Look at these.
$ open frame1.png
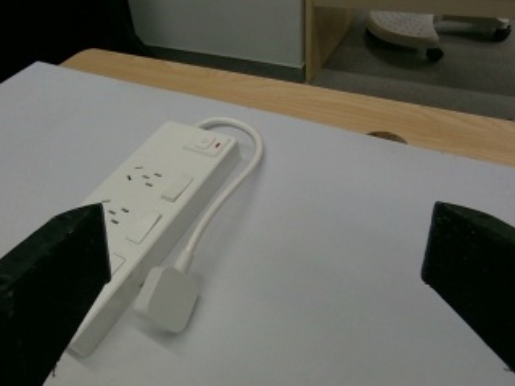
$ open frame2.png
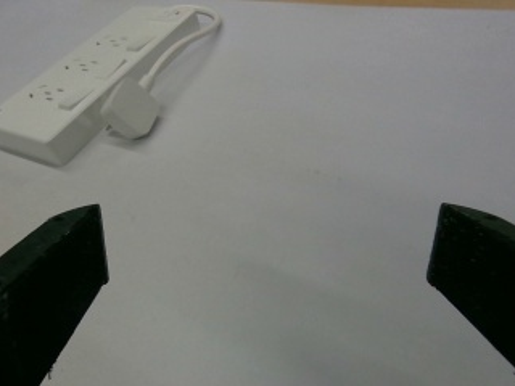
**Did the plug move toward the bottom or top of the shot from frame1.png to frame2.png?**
Top.

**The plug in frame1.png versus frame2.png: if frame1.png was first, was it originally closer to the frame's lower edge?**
Yes.

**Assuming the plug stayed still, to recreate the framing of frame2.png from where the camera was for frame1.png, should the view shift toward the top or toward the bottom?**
Toward the bottom.

